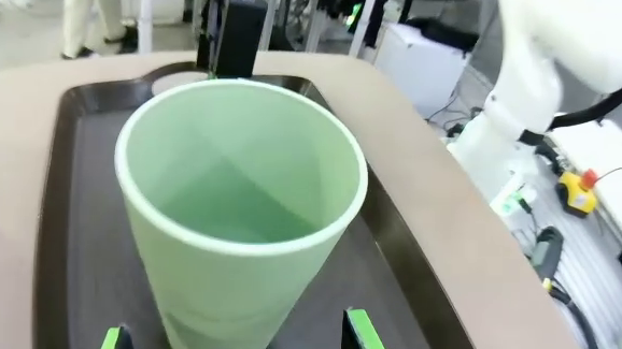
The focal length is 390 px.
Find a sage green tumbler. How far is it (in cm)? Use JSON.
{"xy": [243, 178], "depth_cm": 19.7}
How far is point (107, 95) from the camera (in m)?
0.388
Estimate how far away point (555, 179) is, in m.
0.743
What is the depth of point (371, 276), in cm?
30.6
